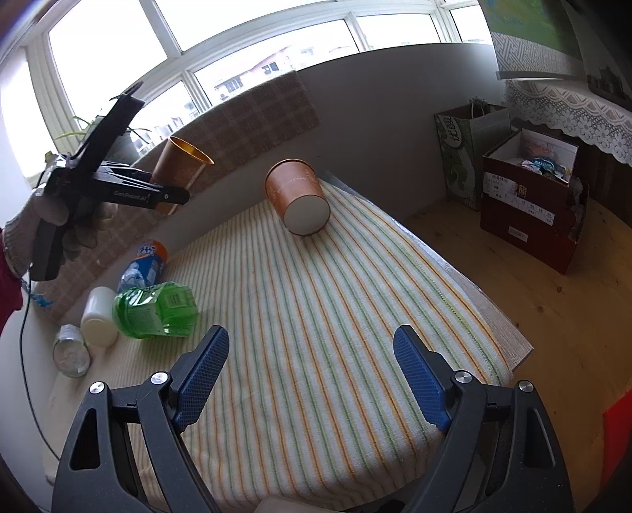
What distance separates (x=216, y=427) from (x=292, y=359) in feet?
0.262

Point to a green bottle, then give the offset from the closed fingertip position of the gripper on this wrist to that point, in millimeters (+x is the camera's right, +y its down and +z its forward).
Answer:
(156, 309), offset (-147, 7, 62)

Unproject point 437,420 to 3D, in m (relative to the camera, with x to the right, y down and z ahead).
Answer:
(0.042, 0.052, 0.061)

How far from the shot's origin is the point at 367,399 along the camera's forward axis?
123mm

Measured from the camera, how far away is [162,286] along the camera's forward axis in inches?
8.11

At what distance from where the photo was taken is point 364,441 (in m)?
0.104

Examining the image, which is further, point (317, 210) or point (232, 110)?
point (232, 110)

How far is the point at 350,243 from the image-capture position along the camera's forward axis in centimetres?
23.0

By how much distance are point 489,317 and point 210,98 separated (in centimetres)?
123.1

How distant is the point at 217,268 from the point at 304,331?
17.5cm

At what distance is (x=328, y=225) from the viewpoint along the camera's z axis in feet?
0.876

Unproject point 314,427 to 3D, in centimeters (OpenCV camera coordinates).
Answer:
(0.2, 9.7, 12.1)

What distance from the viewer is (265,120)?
0.370 metres

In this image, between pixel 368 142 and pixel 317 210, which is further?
pixel 368 142

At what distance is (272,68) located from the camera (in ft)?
2.852

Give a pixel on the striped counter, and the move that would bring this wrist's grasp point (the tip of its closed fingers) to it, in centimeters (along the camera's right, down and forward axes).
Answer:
(316, 315), offset (0.3, 0.4, 5.5)

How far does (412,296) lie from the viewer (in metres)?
0.162

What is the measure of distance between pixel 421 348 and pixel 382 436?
0.060m

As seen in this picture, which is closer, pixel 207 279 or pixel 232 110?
pixel 207 279
